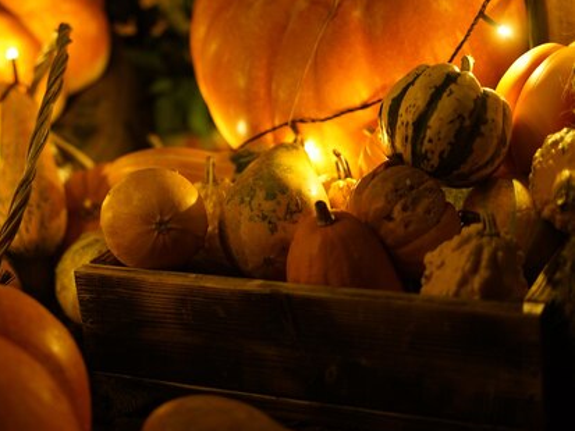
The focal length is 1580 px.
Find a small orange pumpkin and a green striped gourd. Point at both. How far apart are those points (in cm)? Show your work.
Small orange pumpkin: pixel (405, 213), depth ≈ 112.7 cm
Green striped gourd: pixel (446, 123), depth ≈ 115.2 cm
Gap across the image ≈ 7.3 cm
Depth gap = 115.2 − 112.7 = 2.5 cm
Straight-line distance = √(gap across the image² + depth gap²) = √(7.3² + 2.5²) = 7.7 cm
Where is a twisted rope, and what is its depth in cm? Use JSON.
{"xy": [32, 155], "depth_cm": 119.7}
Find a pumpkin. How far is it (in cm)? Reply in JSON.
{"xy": [358, 27], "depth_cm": 140.0}
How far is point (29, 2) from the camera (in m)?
1.723
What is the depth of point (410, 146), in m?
1.171
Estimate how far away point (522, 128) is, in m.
1.214
